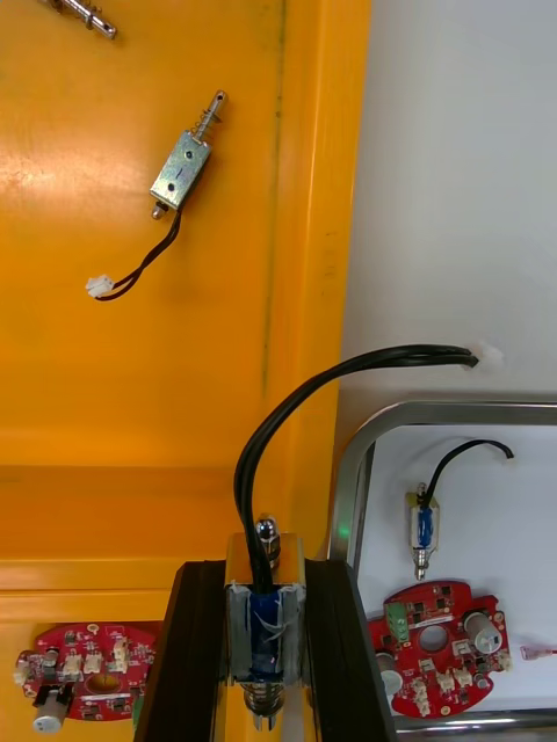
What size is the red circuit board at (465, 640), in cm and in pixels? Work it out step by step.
True size ≈ 7.1 cm
Edge pixels: (395, 662), (505, 629)
Size in pixels = √((505 - 395)² + (662 - 629)²) = 115 px
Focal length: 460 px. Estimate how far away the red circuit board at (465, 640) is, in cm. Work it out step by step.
Distance = focal length · true size / size in pixels = 460 · 7.1 / 115 = 28.4 cm
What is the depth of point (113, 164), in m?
0.200
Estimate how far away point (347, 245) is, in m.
0.153
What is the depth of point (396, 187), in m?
0.215
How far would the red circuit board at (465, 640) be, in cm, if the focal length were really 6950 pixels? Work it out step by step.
Distance = focal length · true size / size in pixels = 6950 · 7.1 / 115 = 429.1 cm
